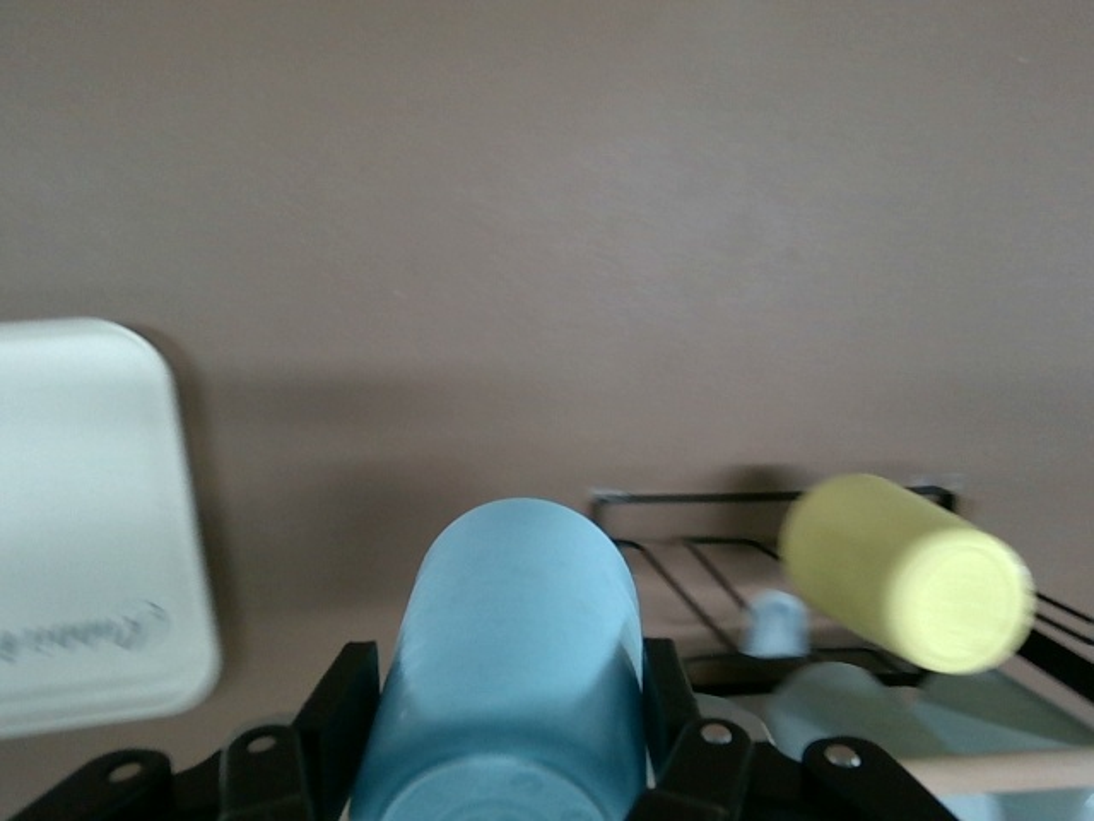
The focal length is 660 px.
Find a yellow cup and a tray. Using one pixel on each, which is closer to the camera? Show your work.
Yellow cup: pixel (905, 573), depth ≈ 26.5 cm
Tray: pixel (88, 532), depth ≈ 36.0 cm
Compare the depths: 26.5 < 36.0
Closer to the camera: yellow cup
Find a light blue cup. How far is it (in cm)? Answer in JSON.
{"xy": [505, 669], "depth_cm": 12.5}
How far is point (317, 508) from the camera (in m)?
0.376
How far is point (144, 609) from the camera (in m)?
0.371
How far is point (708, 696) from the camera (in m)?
0.377
